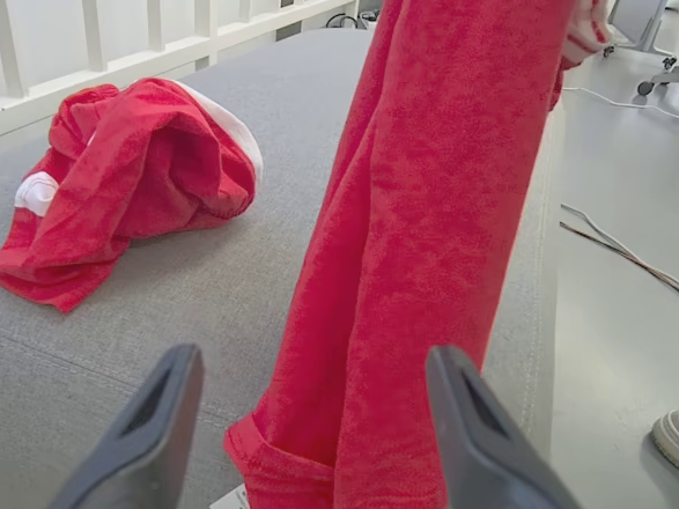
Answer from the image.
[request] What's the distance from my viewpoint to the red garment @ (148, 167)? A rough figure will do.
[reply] In camera coordinates, the red garment @ (148, 167) has a depth of 13 inches.
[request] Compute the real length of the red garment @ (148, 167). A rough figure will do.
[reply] The physical length of the red garment @ (148, 167) comes to roughly 7 inches.
